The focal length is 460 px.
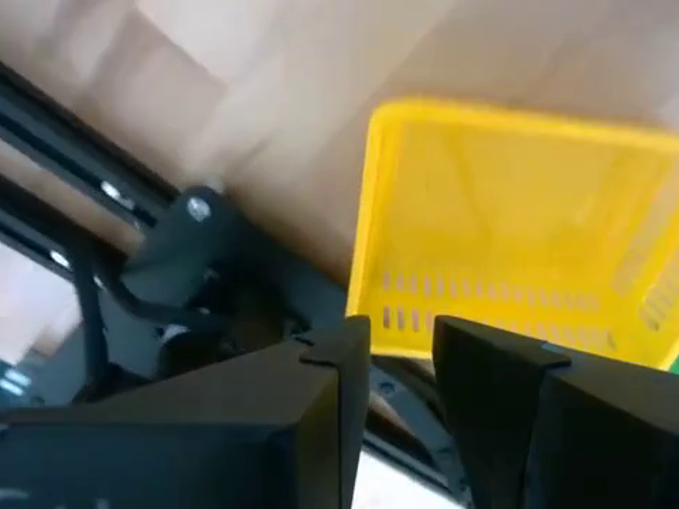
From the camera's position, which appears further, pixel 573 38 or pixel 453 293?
pixel 453 293

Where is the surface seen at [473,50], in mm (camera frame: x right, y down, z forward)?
(55, -84, 187)

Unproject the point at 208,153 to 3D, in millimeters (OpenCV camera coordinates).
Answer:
(-62, -48, 222)

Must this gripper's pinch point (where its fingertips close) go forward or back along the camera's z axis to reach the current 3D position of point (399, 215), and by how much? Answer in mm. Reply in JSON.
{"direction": "forward", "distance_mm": 123}

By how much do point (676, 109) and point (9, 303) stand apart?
1.198ft

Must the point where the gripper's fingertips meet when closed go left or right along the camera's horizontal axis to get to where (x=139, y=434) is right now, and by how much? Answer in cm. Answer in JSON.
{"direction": "left", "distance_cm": 3.1}

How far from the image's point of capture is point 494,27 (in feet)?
0.594

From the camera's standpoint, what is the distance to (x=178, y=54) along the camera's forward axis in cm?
19.6

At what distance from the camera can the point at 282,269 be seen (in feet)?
0.773

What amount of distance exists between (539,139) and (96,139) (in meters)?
0.202

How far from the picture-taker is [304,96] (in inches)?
7.99

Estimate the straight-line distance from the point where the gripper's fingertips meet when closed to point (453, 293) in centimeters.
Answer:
13.9

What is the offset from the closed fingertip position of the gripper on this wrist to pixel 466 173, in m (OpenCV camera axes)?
(0.045, -0.059, 0.108)

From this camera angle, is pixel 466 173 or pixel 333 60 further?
pixel 466 173

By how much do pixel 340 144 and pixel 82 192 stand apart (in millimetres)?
129

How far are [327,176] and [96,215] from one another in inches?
4.68

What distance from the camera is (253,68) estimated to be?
0.198 m

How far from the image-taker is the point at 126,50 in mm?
197

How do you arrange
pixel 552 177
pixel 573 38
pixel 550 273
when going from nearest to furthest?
1. pixel 573 38
2. pixel 552 177
3. pixel 550 273

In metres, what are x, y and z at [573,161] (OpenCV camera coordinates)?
(0.111, -0.044, 0.210)

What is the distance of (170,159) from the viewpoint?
8.84 inches

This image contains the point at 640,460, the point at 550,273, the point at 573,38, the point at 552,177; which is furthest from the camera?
the point at 550,273

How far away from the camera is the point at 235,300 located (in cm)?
23.4

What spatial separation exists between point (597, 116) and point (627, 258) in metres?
0.082

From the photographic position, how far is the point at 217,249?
0.228m

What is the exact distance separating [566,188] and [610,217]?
0.030m

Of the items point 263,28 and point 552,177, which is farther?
point 552,177
